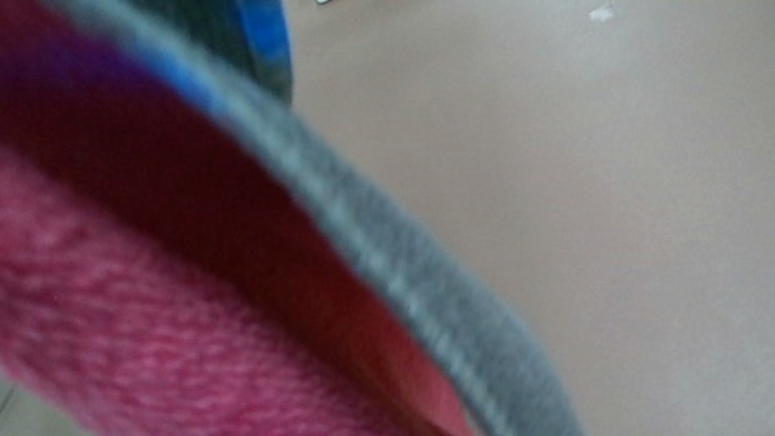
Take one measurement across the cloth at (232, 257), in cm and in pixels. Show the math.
Actual size ≈ 5.5 cm
Opposite edges: (32, 387), (359, 177)
Size in the image = √((359 - 32)² + (387 - 177)²) = 389 px
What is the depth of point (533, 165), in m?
0.62
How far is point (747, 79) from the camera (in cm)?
58.4
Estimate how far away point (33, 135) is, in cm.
9.4
